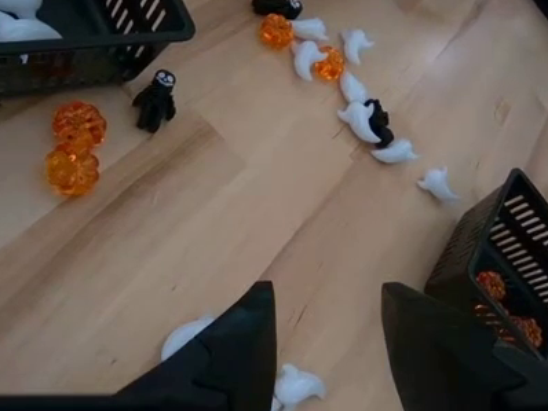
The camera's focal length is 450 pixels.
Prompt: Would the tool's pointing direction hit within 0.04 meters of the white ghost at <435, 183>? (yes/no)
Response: no

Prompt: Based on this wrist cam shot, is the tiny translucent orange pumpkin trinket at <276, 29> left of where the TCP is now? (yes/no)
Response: yes

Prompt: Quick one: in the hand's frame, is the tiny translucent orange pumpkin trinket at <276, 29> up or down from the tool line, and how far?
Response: 0.078 meters up

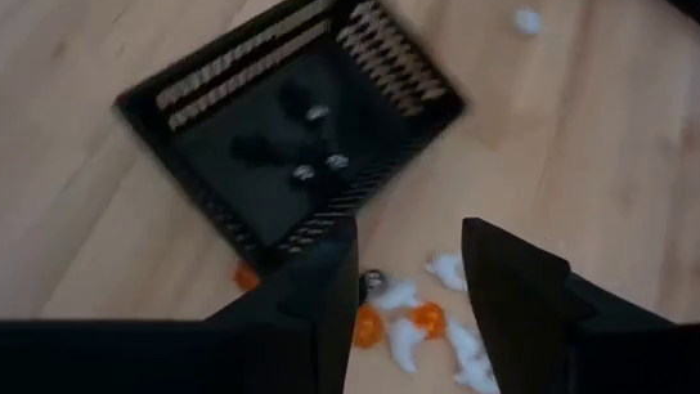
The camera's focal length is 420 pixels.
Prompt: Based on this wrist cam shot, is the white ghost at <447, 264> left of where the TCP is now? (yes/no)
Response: no

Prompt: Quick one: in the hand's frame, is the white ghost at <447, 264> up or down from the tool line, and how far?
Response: 0.101 meters down

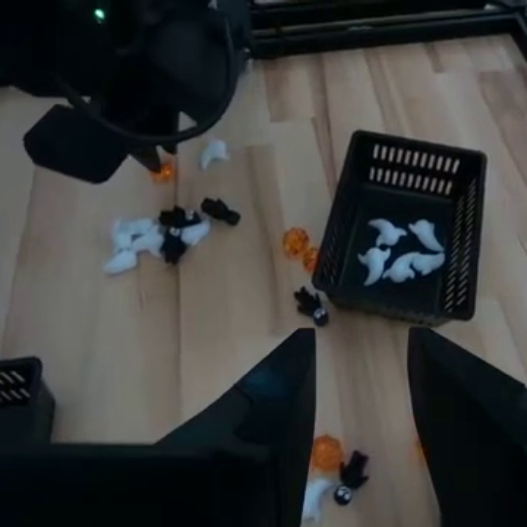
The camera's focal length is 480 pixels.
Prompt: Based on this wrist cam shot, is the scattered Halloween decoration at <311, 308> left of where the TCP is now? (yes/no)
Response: yes

